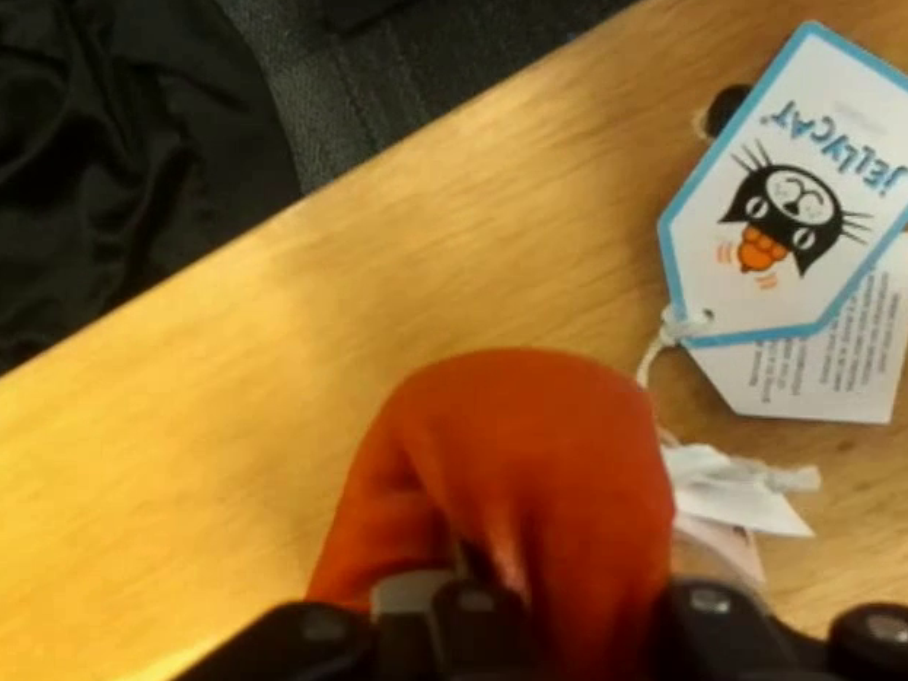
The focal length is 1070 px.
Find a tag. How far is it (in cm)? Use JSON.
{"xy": [835, 150], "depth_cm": 17.0}
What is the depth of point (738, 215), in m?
0.175
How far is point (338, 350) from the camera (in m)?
0.201
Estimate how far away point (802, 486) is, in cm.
18.6
